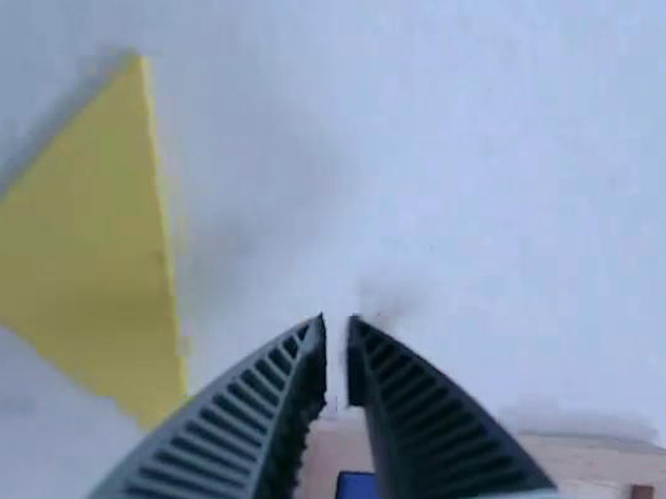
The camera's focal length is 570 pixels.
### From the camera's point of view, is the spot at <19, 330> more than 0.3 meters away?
No

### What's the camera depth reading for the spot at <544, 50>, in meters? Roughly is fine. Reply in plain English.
Roughly 0.18 meters.

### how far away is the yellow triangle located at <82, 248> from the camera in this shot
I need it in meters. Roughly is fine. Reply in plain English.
Roughly 0.14 meters.

